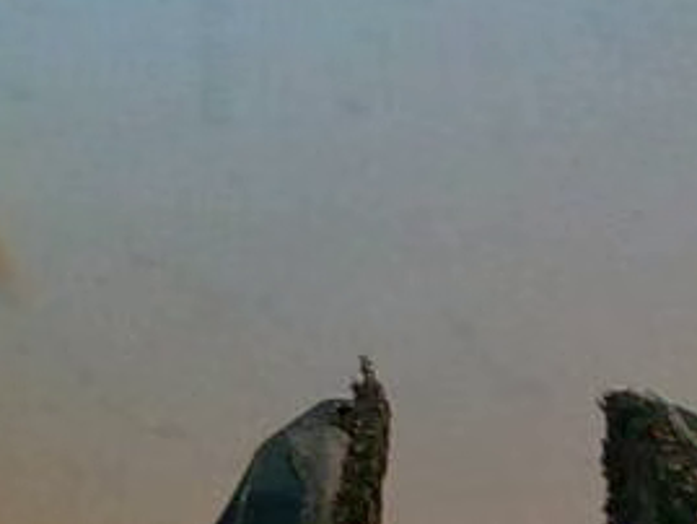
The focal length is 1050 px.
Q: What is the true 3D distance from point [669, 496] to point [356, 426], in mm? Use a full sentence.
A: As the crow flies, point [669, 496] to point [356, 426] is 29mm.
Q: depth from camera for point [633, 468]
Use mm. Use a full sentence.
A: The scene depth at point [633, 468] is 99mm.
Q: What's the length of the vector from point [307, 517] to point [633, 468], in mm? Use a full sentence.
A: Point [633, 468] lies at a distance from point [307, 517] of about 35mm.
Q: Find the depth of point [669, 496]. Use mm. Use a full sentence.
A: The range from the camera to point [669, 496] is 88mm.
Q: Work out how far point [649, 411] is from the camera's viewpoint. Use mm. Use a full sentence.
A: From where the picture was taken, point [649, 411] is about 101mm away.
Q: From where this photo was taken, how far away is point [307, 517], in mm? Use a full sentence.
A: The scene depth at point [307, 517] is 83mm.
